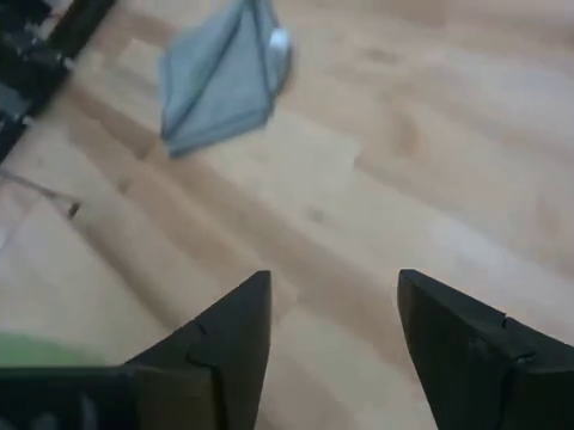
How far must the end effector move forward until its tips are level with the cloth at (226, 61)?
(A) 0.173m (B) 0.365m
B
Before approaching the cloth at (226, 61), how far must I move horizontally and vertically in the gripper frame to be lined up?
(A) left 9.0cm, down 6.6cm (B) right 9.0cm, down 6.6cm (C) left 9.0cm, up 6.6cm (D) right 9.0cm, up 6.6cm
C
